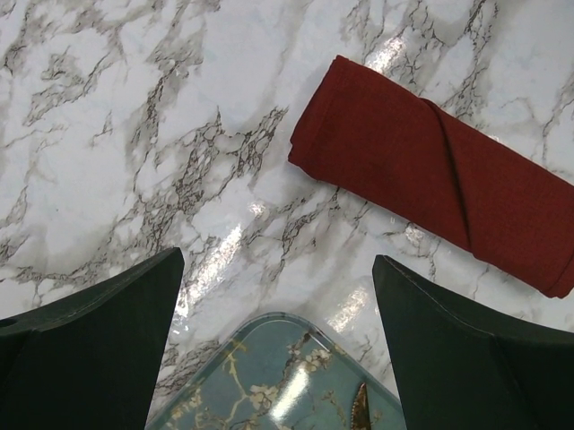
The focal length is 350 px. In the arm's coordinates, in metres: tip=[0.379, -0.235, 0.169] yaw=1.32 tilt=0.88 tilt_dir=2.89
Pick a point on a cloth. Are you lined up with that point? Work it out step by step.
Cloth: pixel (368, 138)
Going straight down, the gripper lands at: (283, 242)
Offset right in the image: about 0.065 m
Offset up in the image: about 0.081 m
Image right, in the arm's axes = (cos(yaw), sin(yaw)) = (cos(1.32), sin(1.32)) = (0.248, 0.969)
Image up, in the arm's axes = (-sin(yaw), cos(yaw)) = (-0.969, 0.248)
Move = offset right * image right + offset up * image up = 0.065 * (0.248, 0.969) + 0.081 * (-0.969, 0.248) = (-0.062, 0.083) m
Goal = tip + move = (0.379, -0.235) + (-0.062, 0.083) = (0.317, -0.152) m
Distance to move = sqrt((-0.062)^2 + 0.083^2) = 0.104 m
Lined up (within 0.02 m)? 0.104 >= 0.02, so no
